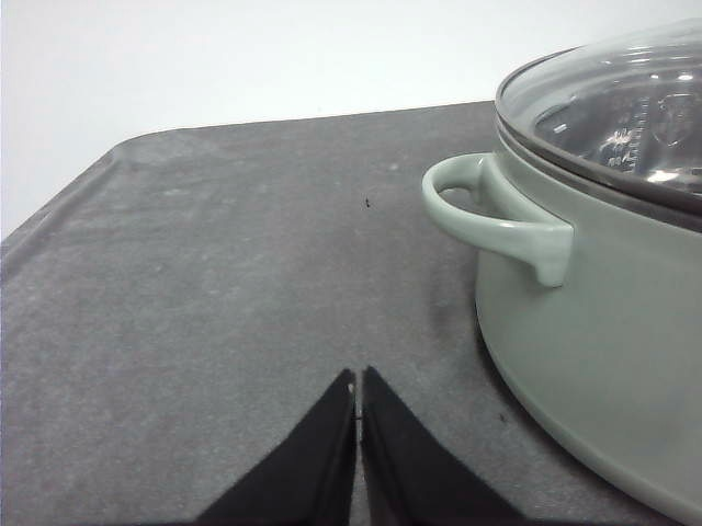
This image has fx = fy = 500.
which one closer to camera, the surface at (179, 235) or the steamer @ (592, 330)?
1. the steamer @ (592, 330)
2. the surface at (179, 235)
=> 1. the steamer @ (592, 330)
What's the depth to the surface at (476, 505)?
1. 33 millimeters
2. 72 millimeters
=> 2. 72 millimeters
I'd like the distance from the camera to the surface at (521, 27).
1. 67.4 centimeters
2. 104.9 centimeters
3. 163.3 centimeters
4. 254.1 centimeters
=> 1. 67.4 centimeters
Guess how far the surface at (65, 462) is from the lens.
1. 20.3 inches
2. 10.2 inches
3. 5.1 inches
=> 2. 10.2 inches
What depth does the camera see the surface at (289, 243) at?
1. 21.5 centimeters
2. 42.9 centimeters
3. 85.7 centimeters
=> 2. 42.9 centimeters
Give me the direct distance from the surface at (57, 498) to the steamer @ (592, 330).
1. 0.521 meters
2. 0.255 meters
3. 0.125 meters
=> 2. 0.255 meters
